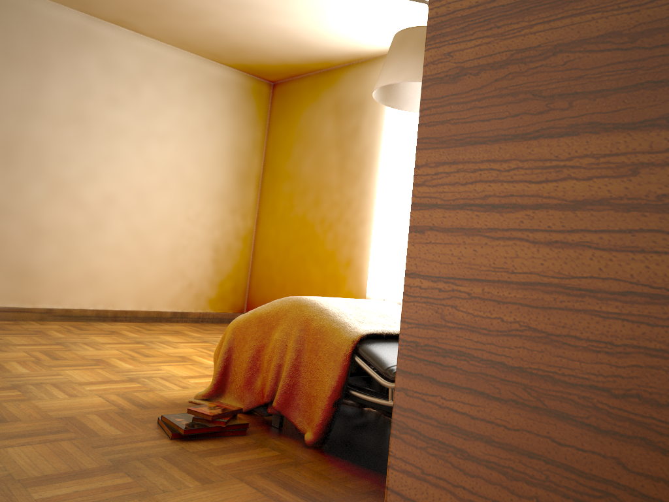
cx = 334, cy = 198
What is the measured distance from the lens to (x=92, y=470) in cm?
163

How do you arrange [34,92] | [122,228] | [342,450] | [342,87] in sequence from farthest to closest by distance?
[342,87]
[122,228]
[34,92]
[342,450]

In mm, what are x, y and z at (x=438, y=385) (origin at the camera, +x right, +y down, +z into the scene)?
(41, 73, 226)

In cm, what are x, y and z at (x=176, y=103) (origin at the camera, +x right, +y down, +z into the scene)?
(-144, -87, 526)

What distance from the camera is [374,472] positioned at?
187 centimetres

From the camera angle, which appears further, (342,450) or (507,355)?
(342,450)

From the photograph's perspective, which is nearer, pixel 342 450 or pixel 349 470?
pixel 349 470

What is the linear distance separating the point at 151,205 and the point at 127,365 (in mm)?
2193

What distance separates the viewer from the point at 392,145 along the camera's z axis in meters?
4.54

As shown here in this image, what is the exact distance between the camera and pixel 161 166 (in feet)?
16.9

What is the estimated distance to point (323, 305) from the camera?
2251 millimetres

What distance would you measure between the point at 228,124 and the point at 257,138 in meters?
0.36

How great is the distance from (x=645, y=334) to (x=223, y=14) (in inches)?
181

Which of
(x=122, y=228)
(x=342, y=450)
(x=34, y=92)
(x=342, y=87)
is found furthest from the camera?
(x=342, y=87)

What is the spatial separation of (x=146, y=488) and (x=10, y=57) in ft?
12.6

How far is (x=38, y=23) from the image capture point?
4.46 metres

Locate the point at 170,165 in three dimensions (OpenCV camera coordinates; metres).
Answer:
(-1.48, -0.31, 5.21)

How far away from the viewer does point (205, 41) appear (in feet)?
16.5

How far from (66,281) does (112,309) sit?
46cm

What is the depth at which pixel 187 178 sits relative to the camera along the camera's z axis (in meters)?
5.33

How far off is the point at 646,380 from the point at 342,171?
4.88 meters

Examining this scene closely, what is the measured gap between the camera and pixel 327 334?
213cm

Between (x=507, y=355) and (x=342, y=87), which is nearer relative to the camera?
(x=507, y=355)
